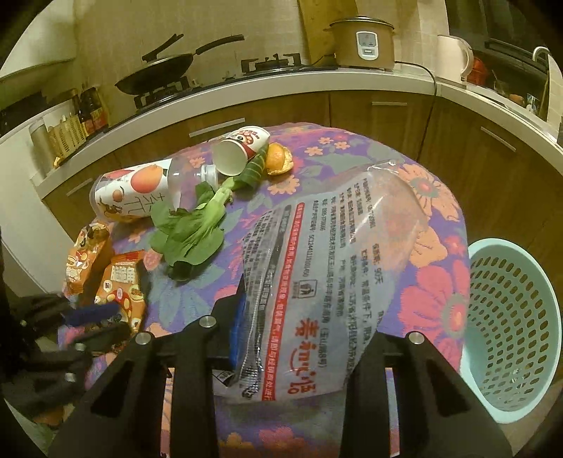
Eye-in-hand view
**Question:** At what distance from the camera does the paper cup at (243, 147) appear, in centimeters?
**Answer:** Around 26.2 centimeters

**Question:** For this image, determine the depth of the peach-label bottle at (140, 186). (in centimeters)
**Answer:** Around 21.6 centimeters

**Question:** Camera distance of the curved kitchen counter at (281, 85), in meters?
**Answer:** Around 0.439 meters

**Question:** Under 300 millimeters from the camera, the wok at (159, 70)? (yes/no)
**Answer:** No

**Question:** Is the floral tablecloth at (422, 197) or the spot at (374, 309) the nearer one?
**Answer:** The spot at (374, 309)

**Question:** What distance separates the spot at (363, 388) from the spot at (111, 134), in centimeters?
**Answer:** Around 64.8 centimeters

